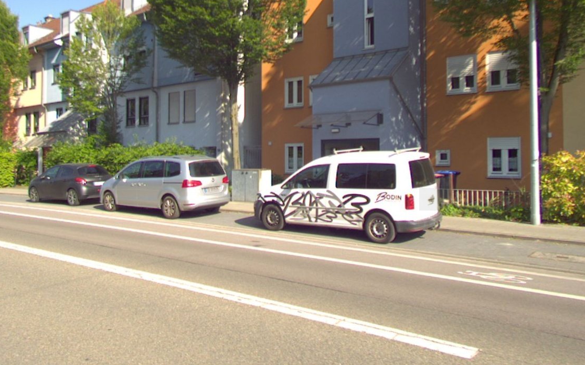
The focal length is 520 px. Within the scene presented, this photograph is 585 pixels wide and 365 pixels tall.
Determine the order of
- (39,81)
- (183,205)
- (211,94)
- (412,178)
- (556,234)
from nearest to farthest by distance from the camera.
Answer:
(412,178) → (556,234) → (183,205) → (211,94) → (39,81)

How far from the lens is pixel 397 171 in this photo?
10806 mm

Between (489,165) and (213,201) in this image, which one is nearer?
(213,201)

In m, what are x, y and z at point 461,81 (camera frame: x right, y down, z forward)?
(5.57, -3.30, 18.08)

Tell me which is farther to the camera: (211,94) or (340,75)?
(211,94)

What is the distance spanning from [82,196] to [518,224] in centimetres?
1316

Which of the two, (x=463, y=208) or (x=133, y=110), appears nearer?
(x=463, y=208)

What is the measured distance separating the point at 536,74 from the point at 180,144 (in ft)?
52.1

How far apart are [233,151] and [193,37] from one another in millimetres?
6910

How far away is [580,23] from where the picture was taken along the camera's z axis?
43.3ft

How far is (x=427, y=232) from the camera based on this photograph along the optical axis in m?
10.7

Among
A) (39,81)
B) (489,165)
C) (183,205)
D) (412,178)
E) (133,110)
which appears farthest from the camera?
(39,81)

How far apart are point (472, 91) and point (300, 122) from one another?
6.74m

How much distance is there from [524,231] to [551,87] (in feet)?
14.4

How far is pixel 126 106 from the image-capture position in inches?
1080

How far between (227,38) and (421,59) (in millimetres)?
6794

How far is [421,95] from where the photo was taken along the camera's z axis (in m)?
18.8

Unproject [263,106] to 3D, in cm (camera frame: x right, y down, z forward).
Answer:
(-128, -325, 2279)

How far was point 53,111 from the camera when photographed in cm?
3185

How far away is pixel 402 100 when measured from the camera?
17224mm

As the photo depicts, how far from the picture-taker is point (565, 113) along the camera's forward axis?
53.7 ft

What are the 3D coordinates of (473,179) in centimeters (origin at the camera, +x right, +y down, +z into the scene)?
(580, -13, 1793)

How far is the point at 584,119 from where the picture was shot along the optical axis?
53.0 feet
